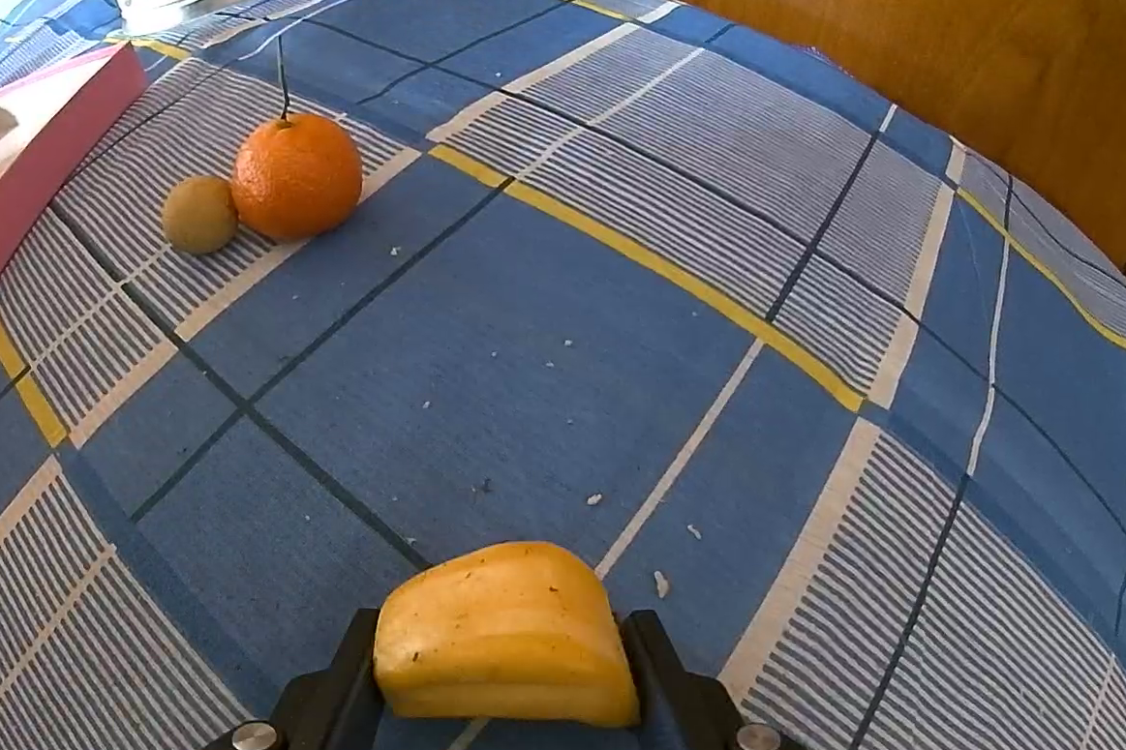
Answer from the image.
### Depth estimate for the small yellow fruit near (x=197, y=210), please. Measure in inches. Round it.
Estimated at 6 inches.

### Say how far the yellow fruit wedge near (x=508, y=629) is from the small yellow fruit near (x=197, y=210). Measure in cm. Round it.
That's roughly 15 centimetres.

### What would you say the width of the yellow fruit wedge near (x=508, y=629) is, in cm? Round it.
It measures about 4 centimetres.

